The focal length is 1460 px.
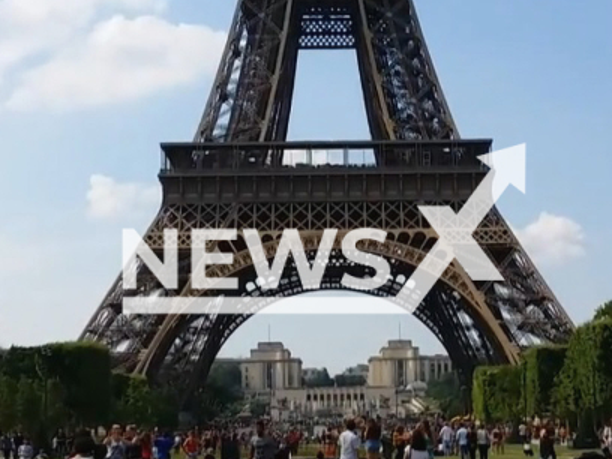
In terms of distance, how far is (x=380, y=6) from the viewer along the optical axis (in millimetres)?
72052

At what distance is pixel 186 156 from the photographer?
68.8 m

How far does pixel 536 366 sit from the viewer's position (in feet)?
220

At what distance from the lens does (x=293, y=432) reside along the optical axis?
60.4 metres

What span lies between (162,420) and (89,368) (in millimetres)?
11939

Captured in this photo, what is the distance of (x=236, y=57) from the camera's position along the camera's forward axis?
238 feet

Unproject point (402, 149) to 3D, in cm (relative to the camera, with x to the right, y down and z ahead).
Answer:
(452, -375, 6794)

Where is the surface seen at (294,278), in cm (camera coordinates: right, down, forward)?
(-61, 265, 7917)

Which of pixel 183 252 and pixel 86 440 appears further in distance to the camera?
pixel 183 252

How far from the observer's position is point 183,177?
6780cm

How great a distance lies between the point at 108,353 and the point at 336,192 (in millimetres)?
12867

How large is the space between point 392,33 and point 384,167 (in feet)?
25.5

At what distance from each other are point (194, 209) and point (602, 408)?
21.0 m

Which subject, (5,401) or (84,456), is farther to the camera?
(5,401)

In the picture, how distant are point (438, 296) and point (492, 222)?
42.3 ft

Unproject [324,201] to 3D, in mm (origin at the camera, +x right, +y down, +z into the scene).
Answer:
(877, -1297, 68018)

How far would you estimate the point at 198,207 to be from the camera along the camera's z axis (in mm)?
68087

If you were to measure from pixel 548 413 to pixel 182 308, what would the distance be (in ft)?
67.3

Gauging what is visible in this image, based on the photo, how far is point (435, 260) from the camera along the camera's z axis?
65.1m

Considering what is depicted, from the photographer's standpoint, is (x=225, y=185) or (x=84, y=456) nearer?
(x=84, y=456)

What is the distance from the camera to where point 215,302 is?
7121 centimetres
